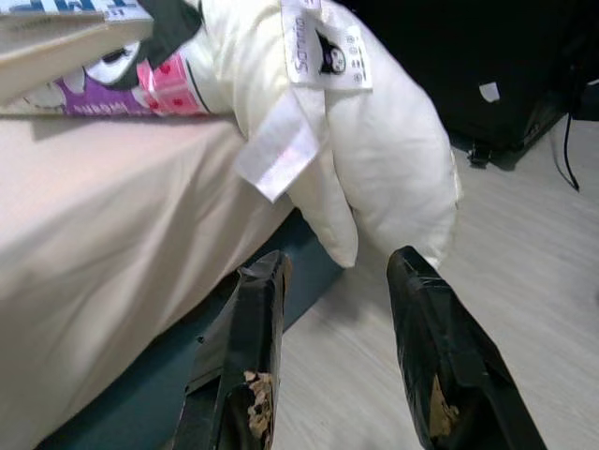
Input: quick q: the spot at (45, 243) farther from cam than the spot at (32, 130)?
A. Yes
B. No
Output: B.
Input: Estimate depth: the spot at (450, 337).
A. 11.5 centimeters
B. 6.8 centimeters
C. 19.4 centimeters
Output: B.
Input: Where along the depth axis is the spot at (451, 211), counting from the camera?
A. 19.9 centimeters
B. 10.8 centimeters
C. 36.6 centimeters
Output: C.
Input: Camera distance of the spot at (391, 112)?
A. 72.5 centimeters
B. 33.4 centimeters
Output: B.
Input: how far away is the spot at (243, 247) from the spot at (478, 192)
A. 40.1 centimeters
B. 25.1 centimeters
C. 64.0 centimeters
Output: C.
Input: What's the 3D distance the spot at (450, 337) to the spot at (32, 130)?
A. 121.3 centimeters
B. 41.3 centimeters
C. 207.9 centimeters
D. 70.8 centimeters
Output: B.
Input: The spot at (391, 112) from the spot at (451, 211), distance?
A. 11.3 centimeters
B. 21.9 centimeters
C. 42.3 centimeters
Output: A.
